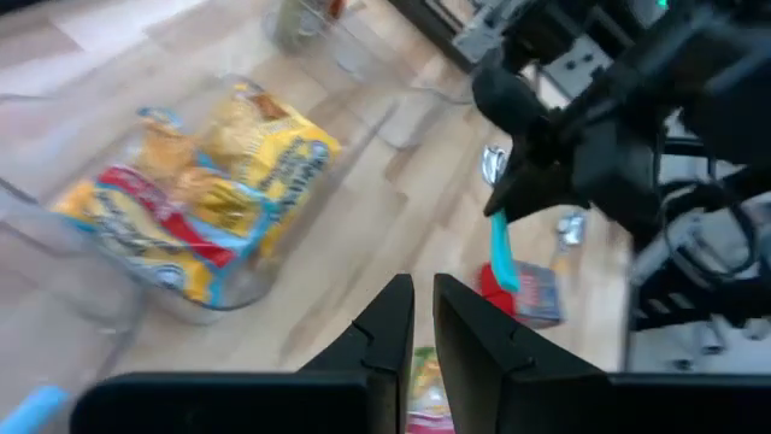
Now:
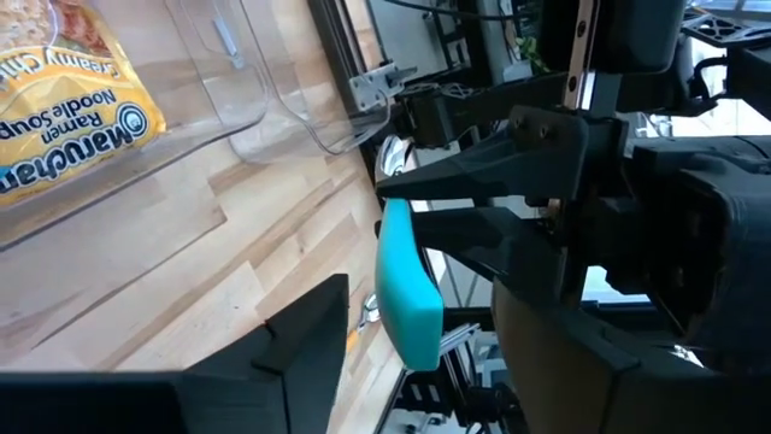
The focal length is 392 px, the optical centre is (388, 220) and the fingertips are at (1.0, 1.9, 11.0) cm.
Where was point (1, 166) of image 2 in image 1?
[271, 206]
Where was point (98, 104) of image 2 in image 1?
[297, 148]
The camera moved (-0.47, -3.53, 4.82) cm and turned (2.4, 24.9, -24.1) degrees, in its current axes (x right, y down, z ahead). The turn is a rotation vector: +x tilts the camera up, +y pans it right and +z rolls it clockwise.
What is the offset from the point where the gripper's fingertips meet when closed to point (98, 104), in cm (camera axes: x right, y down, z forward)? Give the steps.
In image 1: (297, 148)
Lens distortion: small, but the shift is too small to rely on once the turn is undone
Estimated depth ~ 23.6 cm
Right of the camera ~ -17.8 cm
Down from the camera ~ -7.1 cm
From the fingertips = (right, down, depth) - fingertips = (-17.8, -7.1, 23.6) - (1.0, 1.9, 11.0) = (-18.8, -9.0, 12.6) cm
Is that point where the fingertips would close? no
